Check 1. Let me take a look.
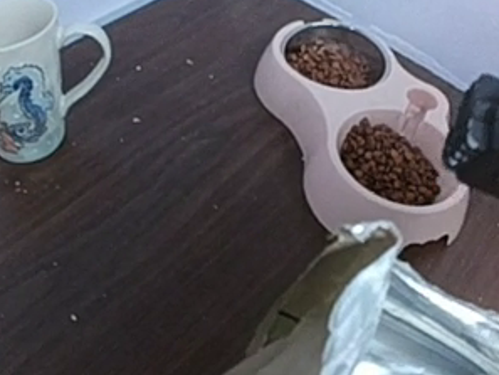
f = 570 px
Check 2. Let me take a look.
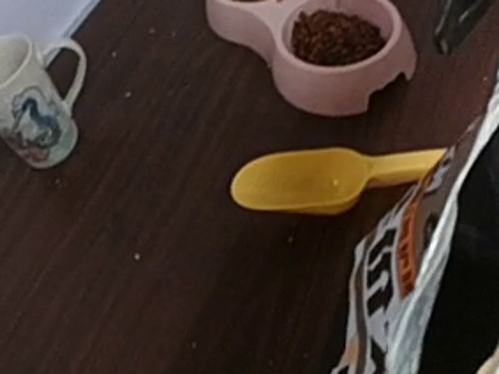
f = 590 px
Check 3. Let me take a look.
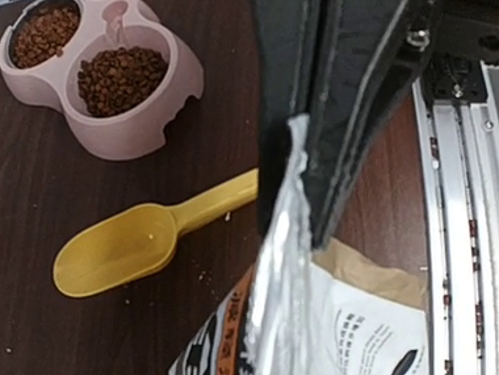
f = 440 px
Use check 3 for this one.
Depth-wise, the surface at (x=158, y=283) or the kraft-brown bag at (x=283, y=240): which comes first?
the kraft-brown bag at (x=283, y=240)
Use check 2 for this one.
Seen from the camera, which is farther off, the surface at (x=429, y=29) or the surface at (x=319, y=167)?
the surface at (x=429, y=29)
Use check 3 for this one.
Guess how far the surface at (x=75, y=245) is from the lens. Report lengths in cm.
around 36.9 centimeters
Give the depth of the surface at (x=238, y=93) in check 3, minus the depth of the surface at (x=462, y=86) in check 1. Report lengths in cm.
-26.5 centimeters
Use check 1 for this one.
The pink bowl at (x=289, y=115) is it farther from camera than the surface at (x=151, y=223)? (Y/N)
Y
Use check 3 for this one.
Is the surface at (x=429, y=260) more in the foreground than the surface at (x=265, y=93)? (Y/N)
N
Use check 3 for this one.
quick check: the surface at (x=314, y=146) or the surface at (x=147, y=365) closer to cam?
the surface at (x=314, y=146)
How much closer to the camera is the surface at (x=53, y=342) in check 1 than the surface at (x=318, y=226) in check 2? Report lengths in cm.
14.0 centimeters
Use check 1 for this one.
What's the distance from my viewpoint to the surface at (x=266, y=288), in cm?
around 45.3 centimeters
